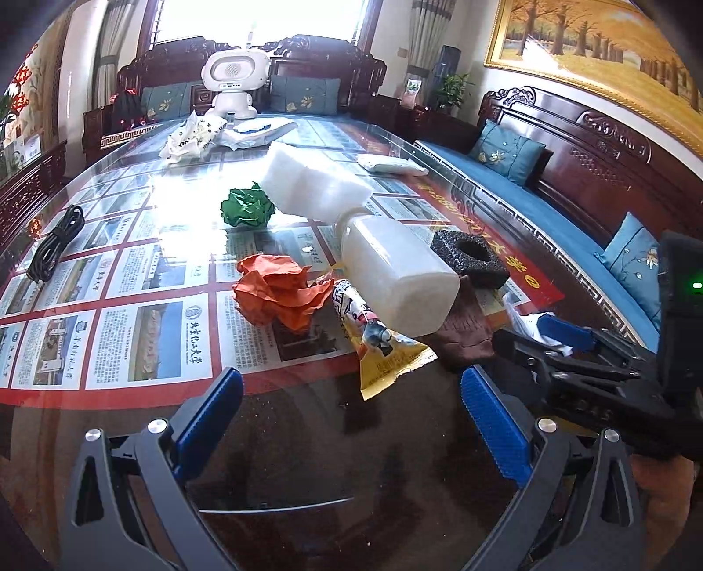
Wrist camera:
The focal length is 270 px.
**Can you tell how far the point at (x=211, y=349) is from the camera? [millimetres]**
151 mm

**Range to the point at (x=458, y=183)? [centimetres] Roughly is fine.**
56 cm

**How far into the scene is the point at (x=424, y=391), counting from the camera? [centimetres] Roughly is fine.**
16 cm

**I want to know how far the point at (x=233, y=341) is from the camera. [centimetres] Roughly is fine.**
16 cm

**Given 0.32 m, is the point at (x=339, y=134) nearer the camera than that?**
No

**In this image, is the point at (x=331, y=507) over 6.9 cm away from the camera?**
Yes

